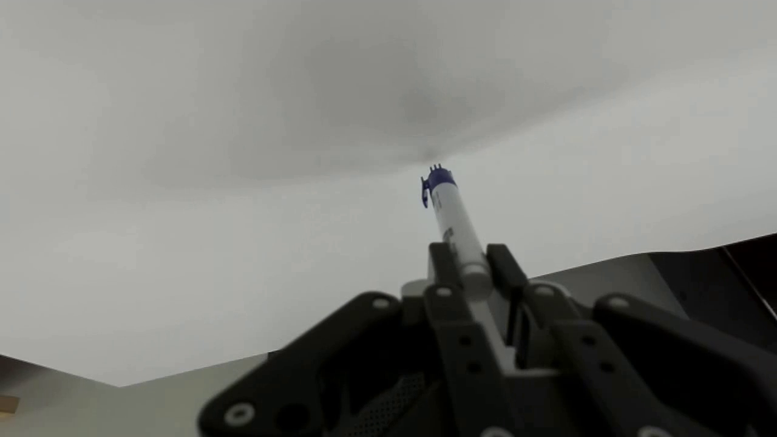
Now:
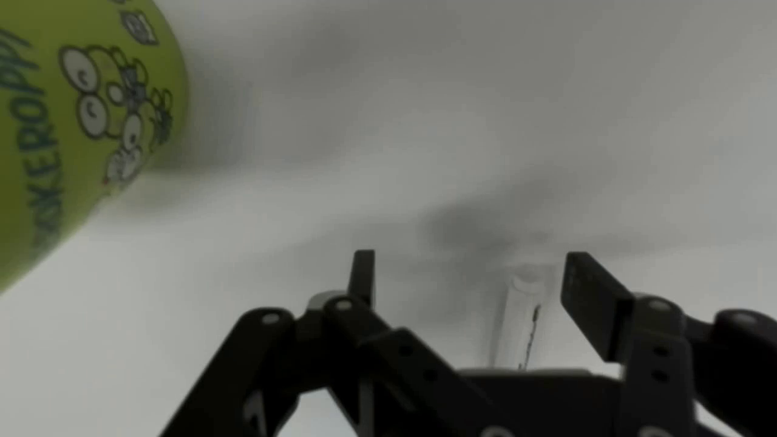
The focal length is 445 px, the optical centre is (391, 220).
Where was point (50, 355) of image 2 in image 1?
out of view
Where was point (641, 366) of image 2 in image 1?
on the gripper
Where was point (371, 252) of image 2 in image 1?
moved
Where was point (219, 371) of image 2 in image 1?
on the gripper
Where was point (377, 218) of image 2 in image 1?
out of view
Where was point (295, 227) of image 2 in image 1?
out of view
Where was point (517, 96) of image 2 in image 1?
out of view
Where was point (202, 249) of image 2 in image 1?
out of view
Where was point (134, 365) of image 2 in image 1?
[16, 53]
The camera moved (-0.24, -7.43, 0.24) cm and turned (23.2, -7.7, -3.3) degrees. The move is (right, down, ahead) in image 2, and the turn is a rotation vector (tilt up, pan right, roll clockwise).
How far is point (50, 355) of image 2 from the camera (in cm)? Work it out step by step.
Same point in image 1: out of view, so can't triangulate
Depth by eye ≈ 24.4 cm
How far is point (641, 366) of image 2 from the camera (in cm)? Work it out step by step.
Same point in image 1: it moves with the camera, so can't triangulate
Depth by eye ≈ 8.9 cm
